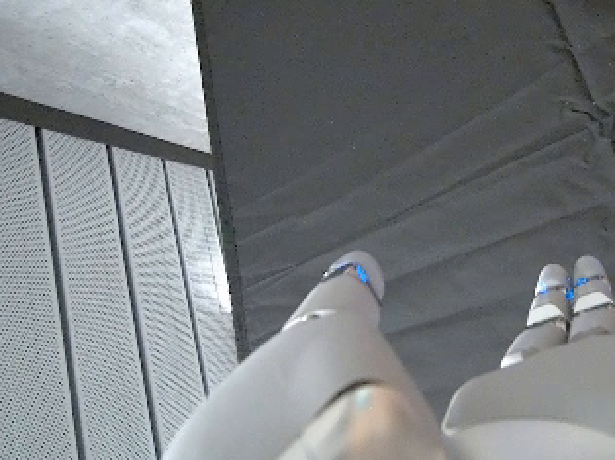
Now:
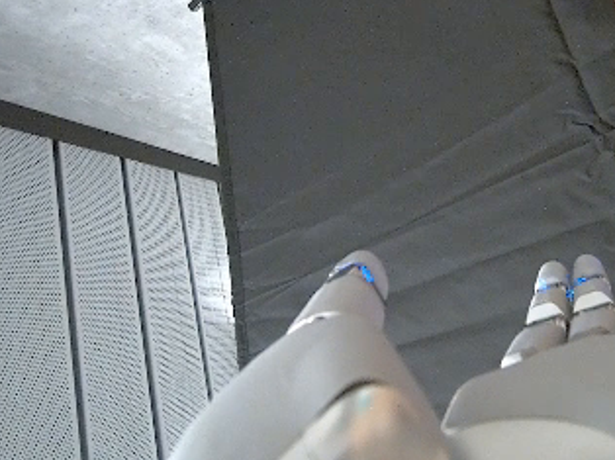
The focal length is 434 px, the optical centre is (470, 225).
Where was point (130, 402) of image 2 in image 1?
[125, 394]
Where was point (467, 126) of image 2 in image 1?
[464, 113]
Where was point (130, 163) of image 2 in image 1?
[116, 151]
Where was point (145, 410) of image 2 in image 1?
[140, 402]
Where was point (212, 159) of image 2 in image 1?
[201, 146]
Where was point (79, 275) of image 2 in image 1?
[68, 265]
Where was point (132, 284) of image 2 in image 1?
[122, 271]
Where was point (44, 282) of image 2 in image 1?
[32, 272]
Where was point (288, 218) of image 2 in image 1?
[284, 206]
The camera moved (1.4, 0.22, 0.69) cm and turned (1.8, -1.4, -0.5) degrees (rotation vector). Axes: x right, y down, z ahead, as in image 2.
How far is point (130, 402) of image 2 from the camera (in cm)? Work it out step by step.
Same point in image 1: (125, 394)
Lens distortion: small, but non-square pixels can throw off triangulation
Depth ≈ 129.2 cm
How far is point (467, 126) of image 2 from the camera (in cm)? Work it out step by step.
Same point in image 1: (464, 113)
Lens distortion: small, but non-square pixels can throw off triangulation
Depth ≈ 73.0 cm
